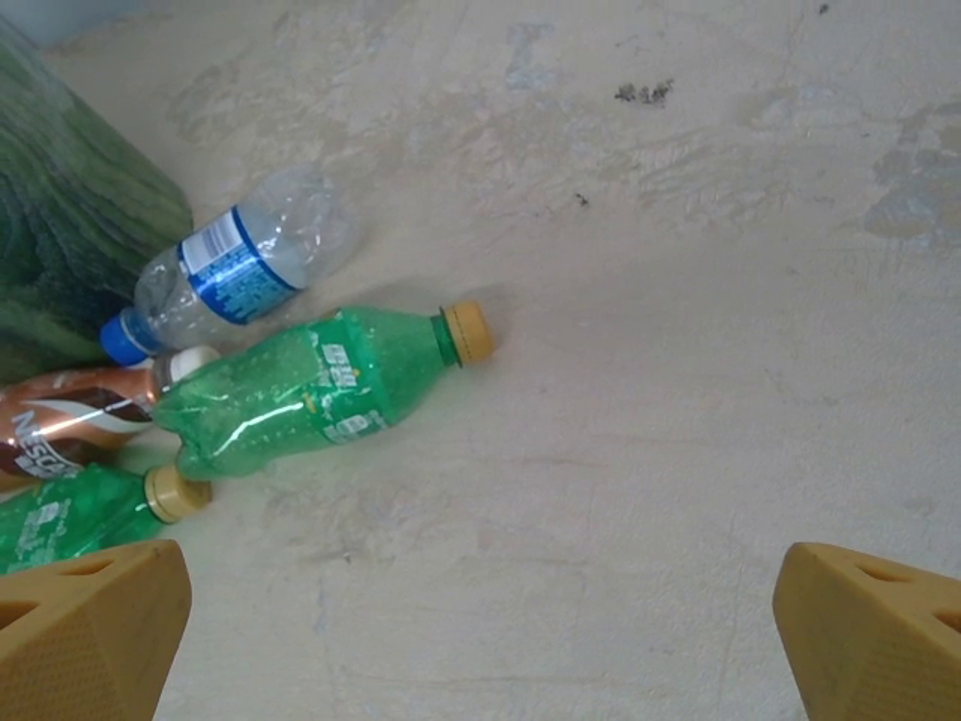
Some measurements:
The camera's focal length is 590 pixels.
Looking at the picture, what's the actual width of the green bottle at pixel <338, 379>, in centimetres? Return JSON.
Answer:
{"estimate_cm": 5.7}
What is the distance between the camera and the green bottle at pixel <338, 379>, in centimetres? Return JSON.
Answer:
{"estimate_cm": 26.4}
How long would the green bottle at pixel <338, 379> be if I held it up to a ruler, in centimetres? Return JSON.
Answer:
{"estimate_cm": 15.1}
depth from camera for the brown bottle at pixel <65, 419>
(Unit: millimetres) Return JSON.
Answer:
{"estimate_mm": 313}
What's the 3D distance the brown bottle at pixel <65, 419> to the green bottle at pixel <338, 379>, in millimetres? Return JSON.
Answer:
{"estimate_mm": 167}
